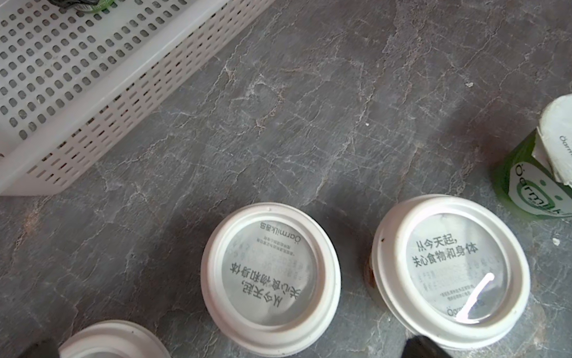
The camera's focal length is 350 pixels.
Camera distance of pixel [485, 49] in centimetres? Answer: Roughly 33.5 cm
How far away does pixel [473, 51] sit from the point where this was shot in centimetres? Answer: Roughly 33.3 cm
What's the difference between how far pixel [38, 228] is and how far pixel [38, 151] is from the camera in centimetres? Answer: Roughly 8.9 cm
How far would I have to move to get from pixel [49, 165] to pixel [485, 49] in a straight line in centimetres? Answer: Roughly 35.9 cm
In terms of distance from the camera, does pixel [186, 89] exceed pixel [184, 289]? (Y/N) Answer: Y
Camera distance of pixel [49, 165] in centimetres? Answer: Roughly 20.0 cm
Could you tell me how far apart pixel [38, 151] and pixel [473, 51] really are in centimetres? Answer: Roughly 34.6 cm
